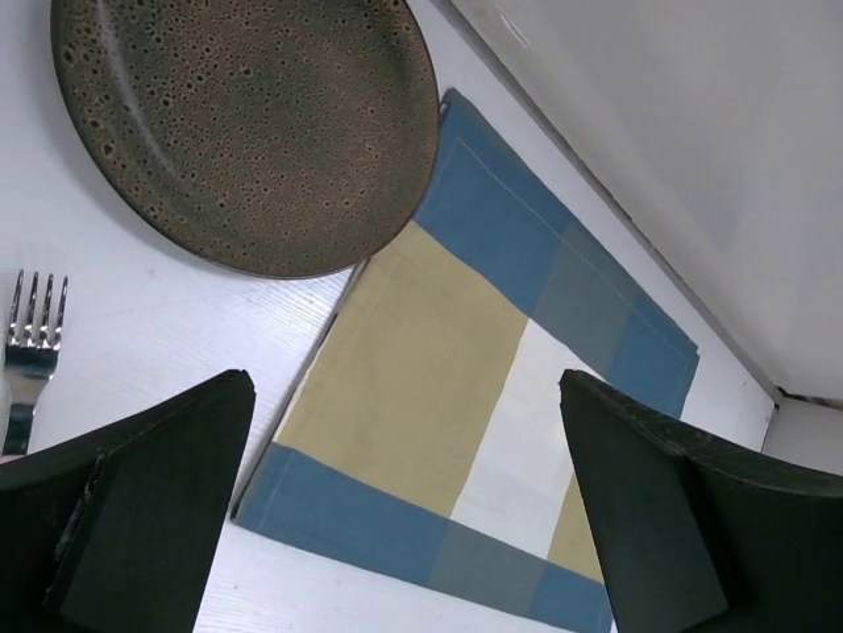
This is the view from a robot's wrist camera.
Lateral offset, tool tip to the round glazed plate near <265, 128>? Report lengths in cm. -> 9.8 cm to the left
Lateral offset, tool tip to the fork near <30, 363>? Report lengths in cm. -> 20.7 cm to the left
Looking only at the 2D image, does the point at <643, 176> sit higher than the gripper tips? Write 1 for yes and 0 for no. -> 1
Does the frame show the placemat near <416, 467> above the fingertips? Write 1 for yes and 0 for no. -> 0
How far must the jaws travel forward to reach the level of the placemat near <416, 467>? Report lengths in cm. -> 9.2 cm
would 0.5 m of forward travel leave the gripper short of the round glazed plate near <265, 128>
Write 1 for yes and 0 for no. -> 0
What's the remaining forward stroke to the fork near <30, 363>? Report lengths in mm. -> 76 mm
